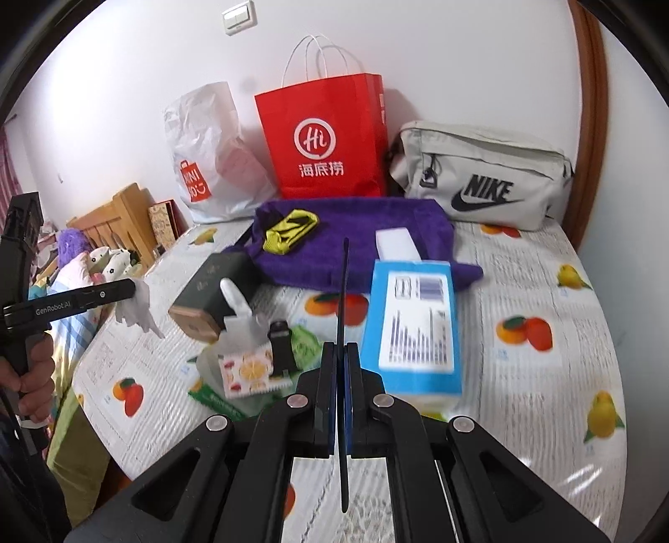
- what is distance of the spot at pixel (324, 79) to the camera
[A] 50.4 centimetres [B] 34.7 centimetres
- [B]
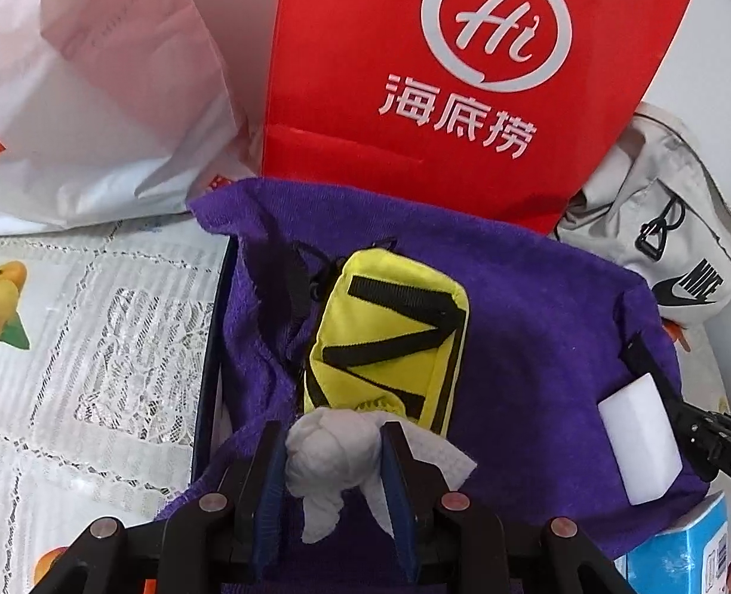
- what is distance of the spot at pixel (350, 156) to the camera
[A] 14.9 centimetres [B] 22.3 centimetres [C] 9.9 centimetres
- [B]
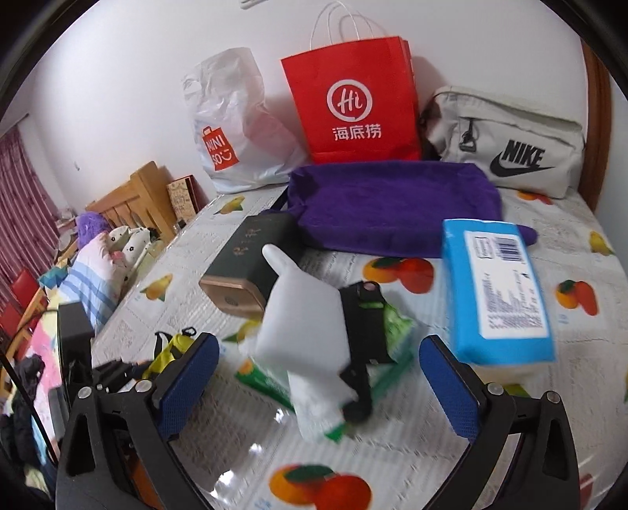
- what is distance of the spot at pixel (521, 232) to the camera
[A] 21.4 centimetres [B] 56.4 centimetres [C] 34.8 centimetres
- [A]
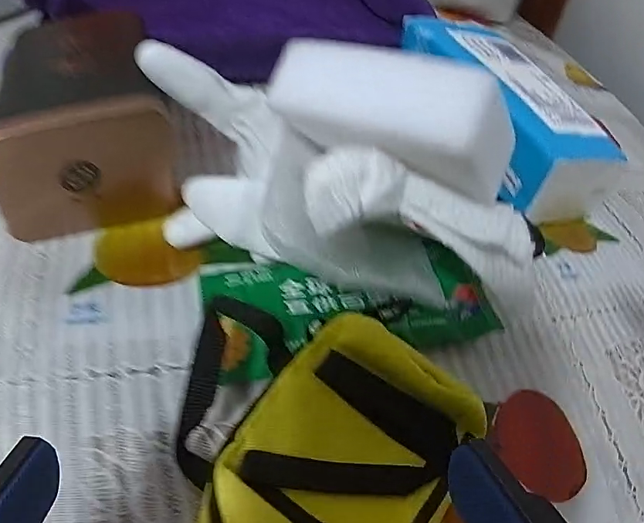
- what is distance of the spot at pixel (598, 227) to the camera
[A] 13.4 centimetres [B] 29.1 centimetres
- [B]
